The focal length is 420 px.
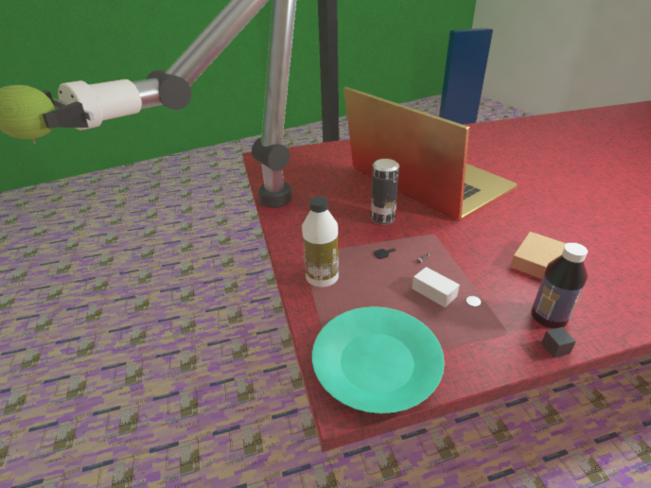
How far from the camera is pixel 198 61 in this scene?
0.756m

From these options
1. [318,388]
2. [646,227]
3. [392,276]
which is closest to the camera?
[318,388]

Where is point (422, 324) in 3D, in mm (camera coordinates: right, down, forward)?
(149, 124, 641)

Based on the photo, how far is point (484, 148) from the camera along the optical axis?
120.9cm

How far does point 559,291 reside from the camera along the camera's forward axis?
0.613m

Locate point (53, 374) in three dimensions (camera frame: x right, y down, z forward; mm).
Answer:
(-903, 435, 1436)

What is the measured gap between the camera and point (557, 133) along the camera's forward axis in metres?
1.286

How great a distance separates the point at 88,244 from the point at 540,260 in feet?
6.529

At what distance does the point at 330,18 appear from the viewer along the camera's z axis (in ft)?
6.191

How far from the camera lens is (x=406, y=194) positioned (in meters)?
1.000

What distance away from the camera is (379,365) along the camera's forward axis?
1.985 ft

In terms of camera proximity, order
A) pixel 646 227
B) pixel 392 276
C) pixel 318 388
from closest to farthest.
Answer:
pixel 318 388
pixel 392 276
pixel 646 227

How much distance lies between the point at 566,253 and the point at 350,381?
0.359m

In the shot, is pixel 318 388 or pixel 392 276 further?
pixel 392 276

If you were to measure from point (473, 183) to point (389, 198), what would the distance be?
0.283 m

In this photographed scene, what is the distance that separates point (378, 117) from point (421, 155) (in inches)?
5.31

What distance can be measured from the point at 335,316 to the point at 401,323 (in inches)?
4.31

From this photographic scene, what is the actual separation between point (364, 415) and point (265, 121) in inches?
24.16

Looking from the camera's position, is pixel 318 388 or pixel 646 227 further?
pixel 646 227

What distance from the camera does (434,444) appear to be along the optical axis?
1189mm

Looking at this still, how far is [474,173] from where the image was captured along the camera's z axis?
106.1 centimetres

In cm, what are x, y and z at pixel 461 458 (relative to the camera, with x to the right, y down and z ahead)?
(37.6, 59.2, 115.3)
